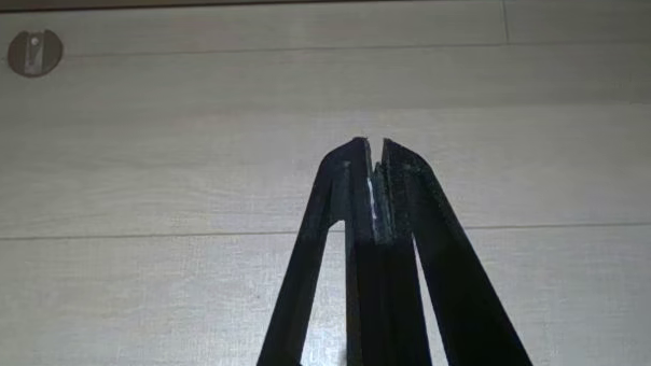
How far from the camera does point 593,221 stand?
68.1 centimetres

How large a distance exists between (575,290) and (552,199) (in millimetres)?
89

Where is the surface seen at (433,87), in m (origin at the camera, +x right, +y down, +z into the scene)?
(0.110, -0.097, 0.723)

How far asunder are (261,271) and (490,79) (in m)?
0.305

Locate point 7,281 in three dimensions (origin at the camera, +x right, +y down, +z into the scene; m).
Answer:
(-0.305, 0.095, 0.665)

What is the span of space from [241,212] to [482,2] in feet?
1.107

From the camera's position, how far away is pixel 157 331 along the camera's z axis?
2.129ft

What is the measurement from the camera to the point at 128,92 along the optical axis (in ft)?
2.373

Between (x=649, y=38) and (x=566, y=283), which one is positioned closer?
(x=566, y=283)

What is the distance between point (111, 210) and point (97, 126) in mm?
91

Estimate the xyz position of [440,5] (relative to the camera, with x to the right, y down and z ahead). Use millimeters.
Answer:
(121, -188, 750)

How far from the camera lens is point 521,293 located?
66.0 cm

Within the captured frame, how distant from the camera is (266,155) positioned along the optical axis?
0.703 meters

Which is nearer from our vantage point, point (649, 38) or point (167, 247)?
point (167, 247)

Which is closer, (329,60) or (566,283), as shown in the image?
(566,283)

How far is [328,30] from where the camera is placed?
0.742 metres

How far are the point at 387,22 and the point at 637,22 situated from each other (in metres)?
0.261

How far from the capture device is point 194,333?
0.649 m

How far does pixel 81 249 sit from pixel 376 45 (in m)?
0.361

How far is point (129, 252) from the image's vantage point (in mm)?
672

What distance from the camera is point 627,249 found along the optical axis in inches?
26.49
